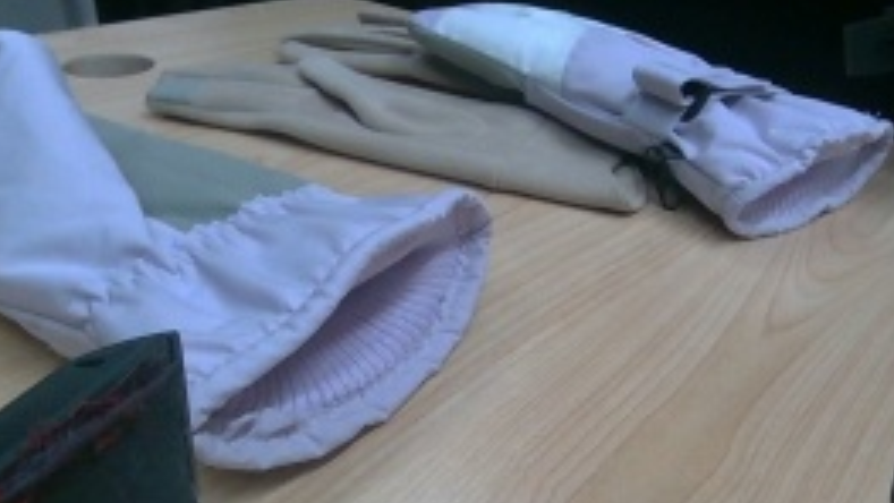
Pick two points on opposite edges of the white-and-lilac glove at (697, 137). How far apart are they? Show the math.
Actual size ~ 23.0 cm
Edge pixels: (419, 39), (852, 192)
Size in pixels = sqrt((852 - 419)**2 + (192 - 39)**2) = 459 px
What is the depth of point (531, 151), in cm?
33.5
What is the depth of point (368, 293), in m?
0.20
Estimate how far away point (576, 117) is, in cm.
33.9
